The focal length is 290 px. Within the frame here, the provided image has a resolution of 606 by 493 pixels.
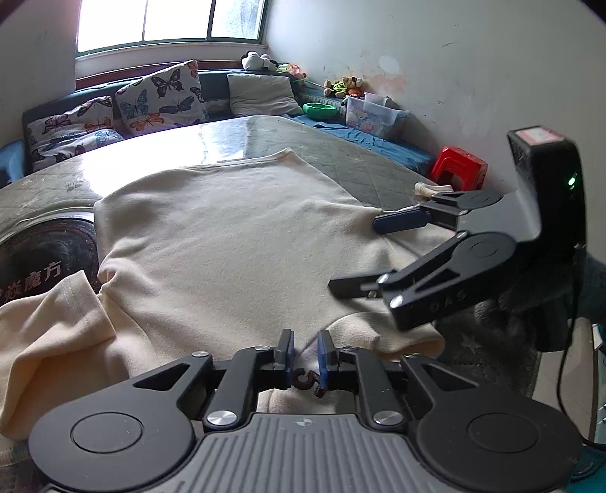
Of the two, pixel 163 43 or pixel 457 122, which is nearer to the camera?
pixel 457 122

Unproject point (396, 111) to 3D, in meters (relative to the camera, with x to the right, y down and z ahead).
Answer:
(0.660, -0.972, 1.783)

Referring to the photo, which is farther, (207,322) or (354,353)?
(207,322)

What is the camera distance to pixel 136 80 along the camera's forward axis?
139.6cm

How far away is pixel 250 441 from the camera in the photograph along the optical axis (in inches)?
2.02

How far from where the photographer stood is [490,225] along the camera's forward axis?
161mm

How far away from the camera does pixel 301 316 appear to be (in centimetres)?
18.6

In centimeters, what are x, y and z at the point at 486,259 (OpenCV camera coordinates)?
(10.3, 0.5, 13.5)

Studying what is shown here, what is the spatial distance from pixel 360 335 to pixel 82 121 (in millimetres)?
1915

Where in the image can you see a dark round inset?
(44, 247)

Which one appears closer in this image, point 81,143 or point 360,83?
point 81,143

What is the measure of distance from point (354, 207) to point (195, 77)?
1962mm

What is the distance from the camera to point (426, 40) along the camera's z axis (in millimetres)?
1559

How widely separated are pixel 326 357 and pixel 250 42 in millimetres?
3443

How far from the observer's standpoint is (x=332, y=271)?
230mm

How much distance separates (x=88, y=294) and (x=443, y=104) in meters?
2.22

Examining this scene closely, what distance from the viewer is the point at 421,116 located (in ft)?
6.13

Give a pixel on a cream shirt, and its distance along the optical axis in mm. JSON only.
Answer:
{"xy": [227, 236], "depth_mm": 248}

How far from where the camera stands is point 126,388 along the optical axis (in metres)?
0.06
